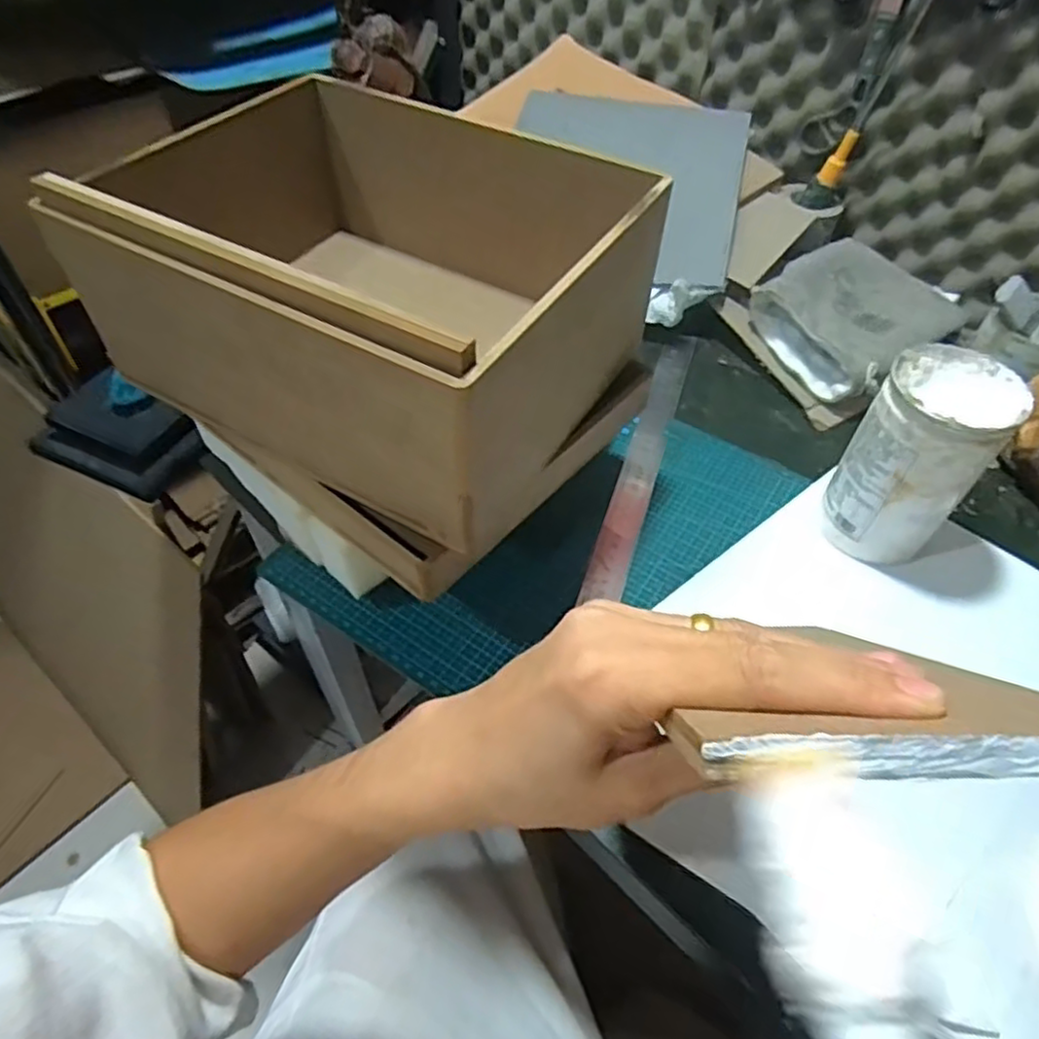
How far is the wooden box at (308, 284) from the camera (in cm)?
39.1
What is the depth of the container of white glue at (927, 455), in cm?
44.4
